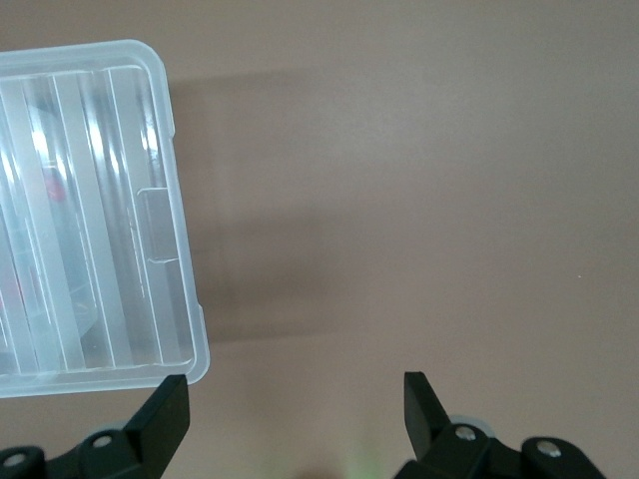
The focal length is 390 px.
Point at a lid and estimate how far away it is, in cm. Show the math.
Location: (91, 221)
Opposite edges: (81, 45), (105, 389)
Size in the image = √((105 − 81)² + (389 − 45)²) = 345 px
Real size ≈ 39.1 cm
Distance = focal length × real size / size in the image = 390 × 39.1 / 345 = 44.2 cm
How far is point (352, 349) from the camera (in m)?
0.65
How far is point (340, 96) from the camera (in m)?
0.57
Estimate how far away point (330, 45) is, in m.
0.56
